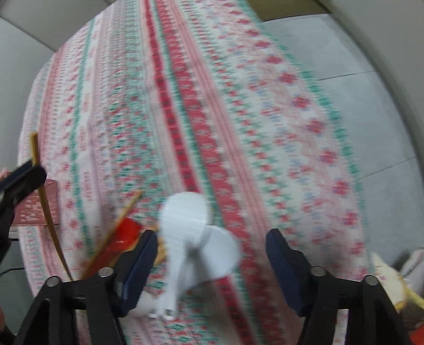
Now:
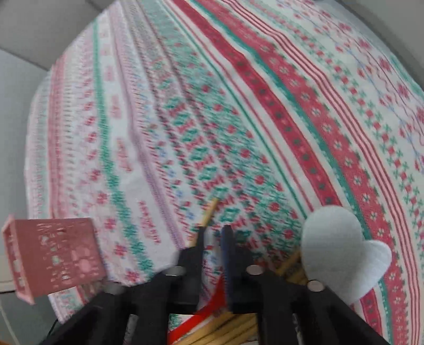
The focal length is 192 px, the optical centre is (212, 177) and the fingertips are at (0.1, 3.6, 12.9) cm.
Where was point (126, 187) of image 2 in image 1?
[80, 161]
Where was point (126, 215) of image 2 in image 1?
[76, 180]
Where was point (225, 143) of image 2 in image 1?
[134, 138]
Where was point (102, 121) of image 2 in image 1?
[77, 112]
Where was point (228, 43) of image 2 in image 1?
[161, 62]
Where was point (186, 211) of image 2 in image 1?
[106, 181]
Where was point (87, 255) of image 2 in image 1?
[50, 205]
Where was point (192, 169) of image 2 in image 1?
[114, 154]
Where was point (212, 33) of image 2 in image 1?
[156, 52]
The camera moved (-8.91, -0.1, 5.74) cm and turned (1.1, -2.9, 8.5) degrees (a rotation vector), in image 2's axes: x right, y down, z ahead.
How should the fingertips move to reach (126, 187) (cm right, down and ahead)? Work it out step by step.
Same point in image 1: (80, 161)
Lens distortion: too large to triangulate
Depth by eye ~ 16.5 cm
Right of the camera ~ -8.0 cm
Down from the camera ~ 0.9 cm
Offset = (right, down, depth) - fingertips = (-8.0, 0.9, 16.5) - (0.1, 3.6, 12.9) = (-8.1, -2.7, 3.6) cm
If I closed now, would that point be between the fingertips? no
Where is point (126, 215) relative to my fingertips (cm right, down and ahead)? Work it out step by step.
Same point in image 1: (76, 180)
Lens distortion: too large to triangulate
Depth by eye ~ 16.2 cm
Right of the camera ~ -8.0 cm
Down from the camera ~ 3.5 cm
Offset = (right, down, depth) - fingertips = (-8.0, 3.5, 16.2) - (0.1, 3.6, 12.9) = (-8.1, -0.1, 3.3) cm
If I closed now, would that point be between the fingertips? no
